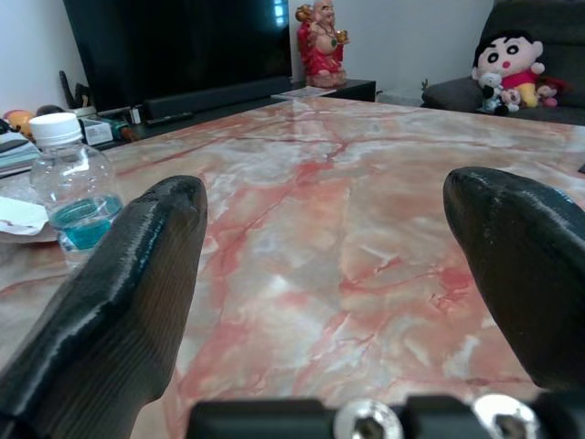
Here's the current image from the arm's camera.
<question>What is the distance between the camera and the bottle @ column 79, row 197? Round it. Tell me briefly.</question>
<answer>Close to 26 cm.</answer>
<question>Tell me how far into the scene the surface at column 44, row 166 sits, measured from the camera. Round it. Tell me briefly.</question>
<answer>Close to 26 cm.</answer>
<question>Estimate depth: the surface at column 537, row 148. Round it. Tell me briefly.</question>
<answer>The camera is 52 cm from the surface at column 537, row 148.</answer>
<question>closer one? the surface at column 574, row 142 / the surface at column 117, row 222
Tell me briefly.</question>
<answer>It looks like the surface at column 117, row 222 is nearer.</answer>
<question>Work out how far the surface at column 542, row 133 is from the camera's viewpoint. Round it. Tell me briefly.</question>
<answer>It's 59 cm away.</answer>
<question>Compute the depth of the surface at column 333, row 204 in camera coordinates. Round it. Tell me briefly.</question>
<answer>40 cm.</answer>
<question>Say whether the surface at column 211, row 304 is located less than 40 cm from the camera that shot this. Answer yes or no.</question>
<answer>Yes</answer>
